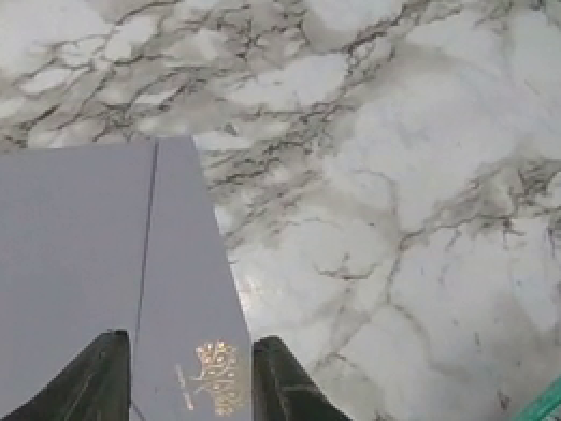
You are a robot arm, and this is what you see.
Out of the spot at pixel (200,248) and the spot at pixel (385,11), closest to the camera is the spot at pixel (200,248).
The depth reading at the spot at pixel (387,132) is 440 mm.
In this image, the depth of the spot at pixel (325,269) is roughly 390 mm.
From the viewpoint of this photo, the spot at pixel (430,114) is 458 mm away.
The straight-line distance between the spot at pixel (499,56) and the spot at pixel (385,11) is 77 mm.
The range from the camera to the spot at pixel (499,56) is 500 mm.
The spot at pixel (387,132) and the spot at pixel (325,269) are 90 mm apart.
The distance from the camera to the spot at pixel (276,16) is 436 mm.
